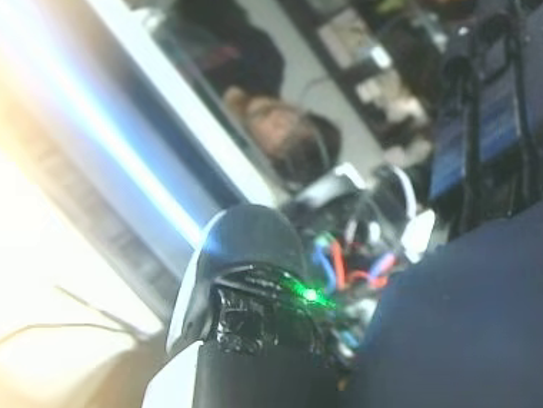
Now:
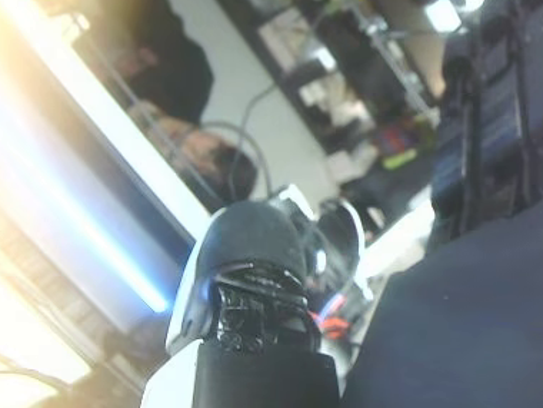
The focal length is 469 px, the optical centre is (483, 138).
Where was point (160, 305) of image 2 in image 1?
hidden
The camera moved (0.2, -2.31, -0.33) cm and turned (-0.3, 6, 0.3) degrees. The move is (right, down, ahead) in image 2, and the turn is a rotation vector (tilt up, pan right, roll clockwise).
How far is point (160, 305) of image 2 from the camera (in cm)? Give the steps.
Match in image 1: hidden, so can't triangulate
Estimated depth: about 40.4 cm
